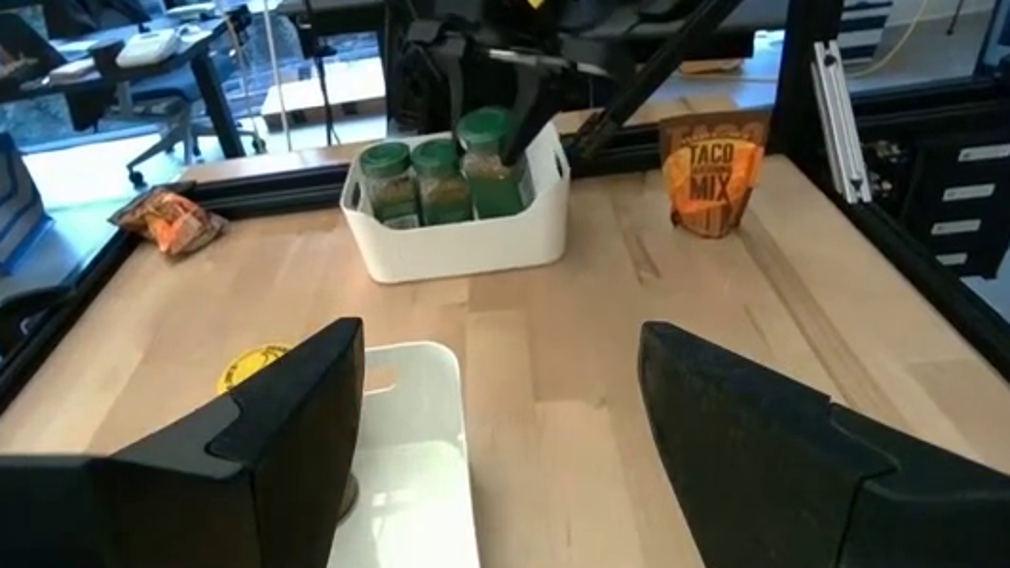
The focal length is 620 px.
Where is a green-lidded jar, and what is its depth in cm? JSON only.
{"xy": [445, 190], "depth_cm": 51.7}
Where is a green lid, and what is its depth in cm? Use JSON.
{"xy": [384, 158], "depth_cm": 52.9}
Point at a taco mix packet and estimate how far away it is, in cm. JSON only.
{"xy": [714, 143], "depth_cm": 49.1}
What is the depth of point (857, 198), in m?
0.541
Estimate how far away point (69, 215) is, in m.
2.842
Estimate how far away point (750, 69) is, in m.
0.824
